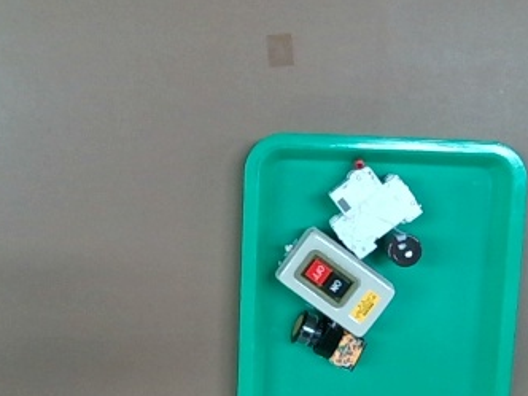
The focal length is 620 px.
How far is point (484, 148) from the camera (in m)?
0.57
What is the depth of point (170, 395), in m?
0.63
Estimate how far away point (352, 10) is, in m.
0.58
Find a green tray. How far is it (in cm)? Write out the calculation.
Pixel: (427, 388)
Opposite edges: (241, 301), (516, 313)
Apparent size = sqrt((516 - 241)^2 + (313 - 301)^2) = 275 px
Real size ≈ 26.3 cm
Distance from the camera = focal length * real size / apparent size = 620 * 26.3 / 275 = 59.3 cm
